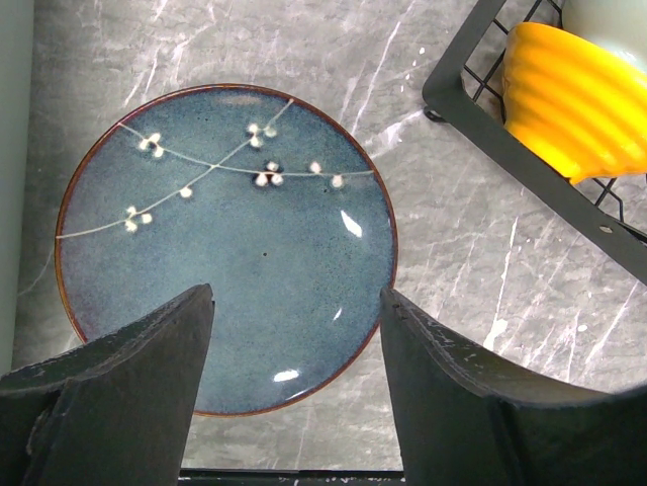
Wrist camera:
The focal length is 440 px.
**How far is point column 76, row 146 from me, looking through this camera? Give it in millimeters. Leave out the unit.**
269

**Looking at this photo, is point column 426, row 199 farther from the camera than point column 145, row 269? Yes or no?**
Yes.

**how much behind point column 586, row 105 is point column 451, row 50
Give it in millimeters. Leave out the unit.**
50

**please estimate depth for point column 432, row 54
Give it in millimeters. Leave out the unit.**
308

